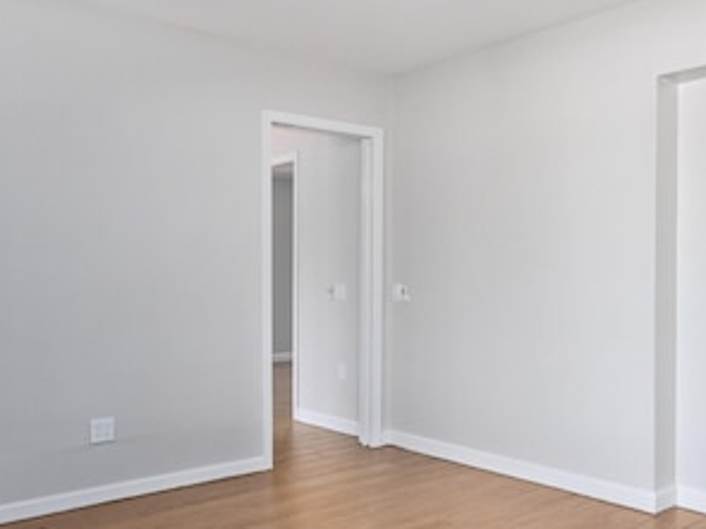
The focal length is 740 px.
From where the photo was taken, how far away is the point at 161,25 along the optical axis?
4.05 meters

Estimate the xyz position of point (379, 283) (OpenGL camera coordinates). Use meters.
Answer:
(0.18, -0.14, -5.07)

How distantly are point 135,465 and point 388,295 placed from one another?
2021mm

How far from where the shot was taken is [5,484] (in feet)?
11.6

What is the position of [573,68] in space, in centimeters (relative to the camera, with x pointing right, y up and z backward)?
(119, 106, -399)

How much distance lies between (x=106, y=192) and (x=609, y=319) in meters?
2.68

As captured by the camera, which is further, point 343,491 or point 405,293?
point 405,293

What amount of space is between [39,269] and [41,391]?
595 millimetres

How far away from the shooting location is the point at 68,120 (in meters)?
3.73

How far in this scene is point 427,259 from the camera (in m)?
4.85

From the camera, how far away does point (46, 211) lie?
365 centimetres

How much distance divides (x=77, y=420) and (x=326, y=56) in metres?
2.58

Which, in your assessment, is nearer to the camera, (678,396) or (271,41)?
(678,396)

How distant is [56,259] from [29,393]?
660 mm

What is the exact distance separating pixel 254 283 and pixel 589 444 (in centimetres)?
208

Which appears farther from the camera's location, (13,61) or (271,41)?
(271,41)

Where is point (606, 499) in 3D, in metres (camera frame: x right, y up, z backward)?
(1.31, -1.21, -3.76)

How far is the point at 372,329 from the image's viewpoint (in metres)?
5.06

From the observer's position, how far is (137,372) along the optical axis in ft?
12.9

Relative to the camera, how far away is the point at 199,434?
4.17m

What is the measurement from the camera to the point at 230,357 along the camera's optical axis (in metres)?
4.29
